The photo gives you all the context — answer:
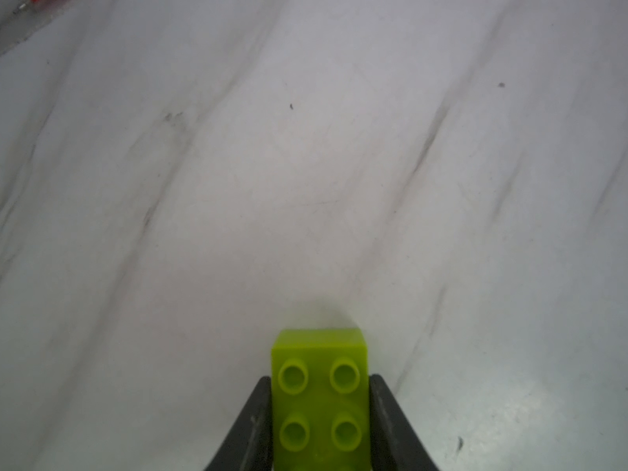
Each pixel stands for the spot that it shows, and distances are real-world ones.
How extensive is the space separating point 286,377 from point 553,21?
157mm

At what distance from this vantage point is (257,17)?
103 mm

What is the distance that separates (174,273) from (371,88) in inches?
3.94

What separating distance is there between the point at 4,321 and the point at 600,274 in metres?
0.23

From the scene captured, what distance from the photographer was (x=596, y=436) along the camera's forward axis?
96mm

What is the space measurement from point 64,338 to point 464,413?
153 mm

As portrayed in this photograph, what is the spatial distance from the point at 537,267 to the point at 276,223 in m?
0.10

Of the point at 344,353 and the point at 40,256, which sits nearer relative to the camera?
the point at 344,353

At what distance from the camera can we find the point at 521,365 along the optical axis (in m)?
0.10

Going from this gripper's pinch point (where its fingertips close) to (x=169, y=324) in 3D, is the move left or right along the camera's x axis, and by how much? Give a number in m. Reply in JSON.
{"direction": "left", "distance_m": 0.055}

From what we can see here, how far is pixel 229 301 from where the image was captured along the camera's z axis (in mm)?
100

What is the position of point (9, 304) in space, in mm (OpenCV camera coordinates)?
(-116, 25, 101)

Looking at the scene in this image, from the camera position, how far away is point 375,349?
98mm

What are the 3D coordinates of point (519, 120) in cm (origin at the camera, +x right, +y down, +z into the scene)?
(7.8, -4.1, 10.0)

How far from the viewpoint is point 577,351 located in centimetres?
9.7

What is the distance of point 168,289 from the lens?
0.329ft

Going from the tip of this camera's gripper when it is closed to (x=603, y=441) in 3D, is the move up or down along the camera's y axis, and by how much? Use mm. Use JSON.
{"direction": "down", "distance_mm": 21}

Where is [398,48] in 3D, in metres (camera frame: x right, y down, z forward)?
(0.033, -0.067, 0.102)

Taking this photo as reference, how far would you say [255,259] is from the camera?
3.94 inches

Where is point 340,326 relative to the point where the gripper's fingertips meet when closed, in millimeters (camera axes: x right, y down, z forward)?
(9, -19, 4)

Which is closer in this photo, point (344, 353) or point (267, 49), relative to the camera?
point (344, 353)

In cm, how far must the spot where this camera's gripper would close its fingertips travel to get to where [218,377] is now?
3.7

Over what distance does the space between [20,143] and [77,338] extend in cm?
7.4

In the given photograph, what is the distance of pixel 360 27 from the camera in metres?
0.10
